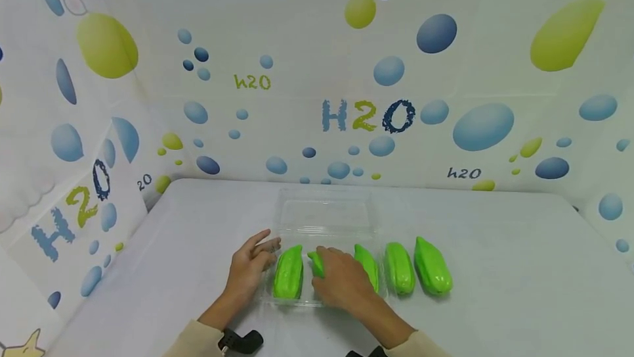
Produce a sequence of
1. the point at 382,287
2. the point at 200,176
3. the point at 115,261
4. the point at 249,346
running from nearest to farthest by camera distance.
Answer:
the point at 249,346 → the point at 382,287 → the point at 115,261 → the point at 200,176

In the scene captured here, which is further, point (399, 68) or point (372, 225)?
point (372, 225)

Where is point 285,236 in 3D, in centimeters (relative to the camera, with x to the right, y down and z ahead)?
(-6.6, 13.5, 65.7)

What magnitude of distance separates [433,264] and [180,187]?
636 mm

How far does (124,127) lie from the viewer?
0.667 meters

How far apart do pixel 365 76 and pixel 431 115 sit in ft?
0.590

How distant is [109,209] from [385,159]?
60.3 centimetres

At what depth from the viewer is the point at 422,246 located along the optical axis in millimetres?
608

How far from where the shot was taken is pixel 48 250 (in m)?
0.414

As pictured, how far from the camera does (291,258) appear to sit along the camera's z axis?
0.569 metres

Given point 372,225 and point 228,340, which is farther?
point 372,225

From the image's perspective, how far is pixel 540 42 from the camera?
596 millimetres

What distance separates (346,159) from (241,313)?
17.92 inches

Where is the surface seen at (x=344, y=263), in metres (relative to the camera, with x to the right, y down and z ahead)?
(0.042, 0.149, 0.495)

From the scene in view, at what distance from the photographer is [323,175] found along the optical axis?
818 mm

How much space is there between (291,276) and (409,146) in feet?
1.414

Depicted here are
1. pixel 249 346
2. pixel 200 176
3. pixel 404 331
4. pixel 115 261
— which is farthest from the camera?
pixel 200 176

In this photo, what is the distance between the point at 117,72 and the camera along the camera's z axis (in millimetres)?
624

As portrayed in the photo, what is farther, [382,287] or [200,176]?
[200,176]

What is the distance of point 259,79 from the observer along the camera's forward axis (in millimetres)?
651

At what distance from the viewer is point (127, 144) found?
68.0 centimetres

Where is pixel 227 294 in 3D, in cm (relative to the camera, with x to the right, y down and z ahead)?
(-14.0, 20.2, 48.2)

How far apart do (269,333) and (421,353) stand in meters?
0.234
